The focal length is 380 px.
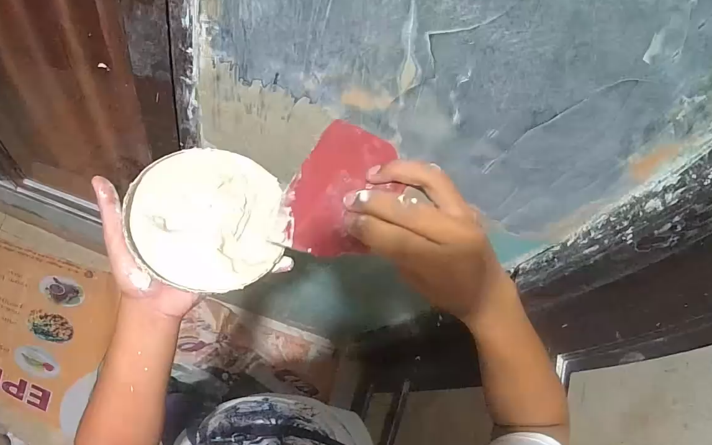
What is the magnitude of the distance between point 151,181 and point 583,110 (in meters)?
0.453

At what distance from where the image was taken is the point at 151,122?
565 mm

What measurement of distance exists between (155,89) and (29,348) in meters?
1.322

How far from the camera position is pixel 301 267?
0.914 m

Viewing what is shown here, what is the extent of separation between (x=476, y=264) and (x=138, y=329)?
0.929ft

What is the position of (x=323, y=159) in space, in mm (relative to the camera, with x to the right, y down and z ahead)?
(-26, -53, 321)

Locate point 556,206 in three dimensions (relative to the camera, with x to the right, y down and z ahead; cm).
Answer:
(29.9, -3.2, 50.7)

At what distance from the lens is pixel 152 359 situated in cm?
29.8

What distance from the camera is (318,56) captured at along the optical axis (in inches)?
15.51

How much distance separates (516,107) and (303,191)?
0.842 ft

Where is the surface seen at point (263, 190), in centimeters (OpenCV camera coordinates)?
(-8.9, -3.2, 36.4)

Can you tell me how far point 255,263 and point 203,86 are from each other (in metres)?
0.284

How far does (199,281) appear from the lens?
287mm

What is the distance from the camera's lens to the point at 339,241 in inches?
10.81

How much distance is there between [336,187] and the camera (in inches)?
11.80

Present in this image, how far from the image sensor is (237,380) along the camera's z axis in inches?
50.79

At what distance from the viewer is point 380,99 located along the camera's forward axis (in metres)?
0.429

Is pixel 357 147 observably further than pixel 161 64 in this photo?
No

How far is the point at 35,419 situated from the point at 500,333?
1619 mm
